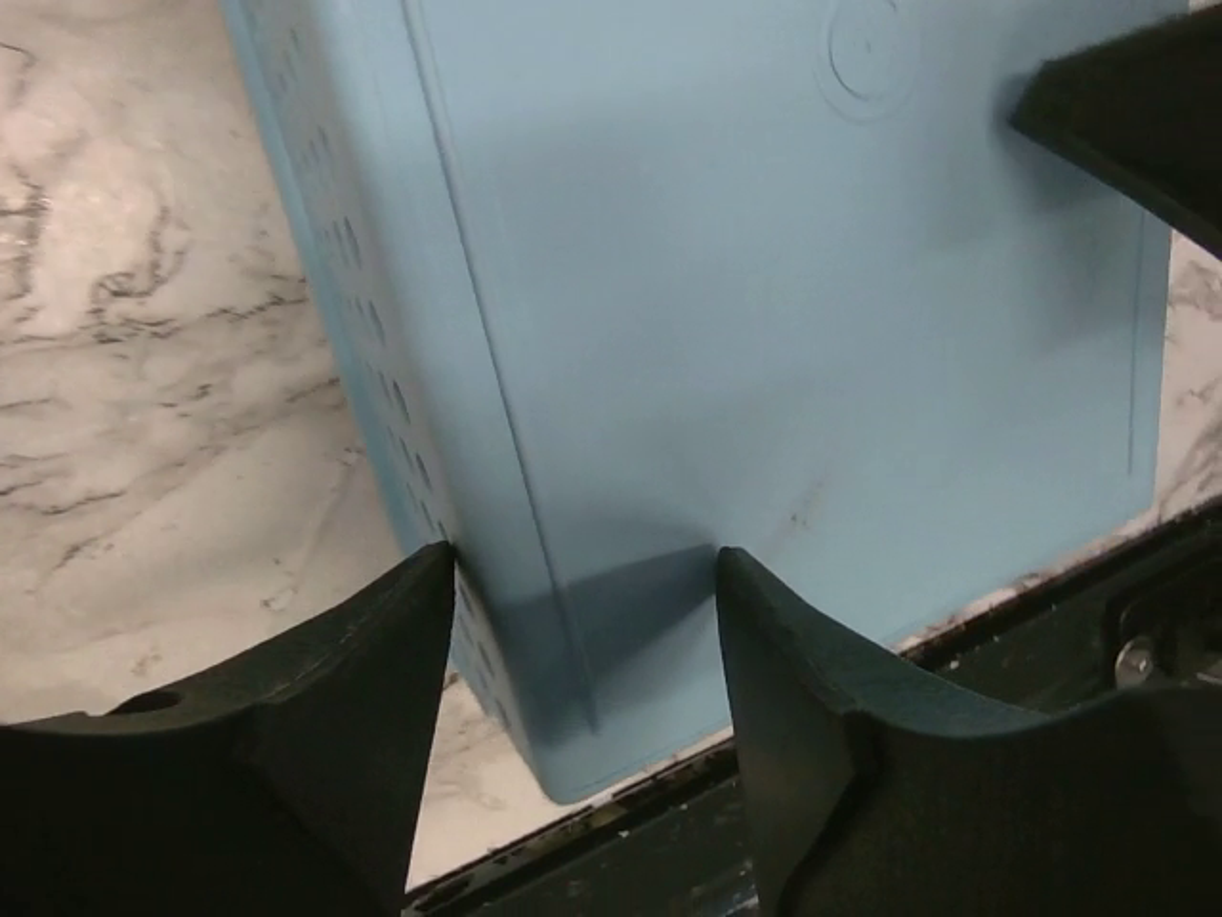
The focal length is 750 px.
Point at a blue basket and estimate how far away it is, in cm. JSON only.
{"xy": [680, 277], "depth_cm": 13.3}
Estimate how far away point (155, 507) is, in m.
0.19
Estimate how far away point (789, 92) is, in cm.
13.3
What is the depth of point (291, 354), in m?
0.19
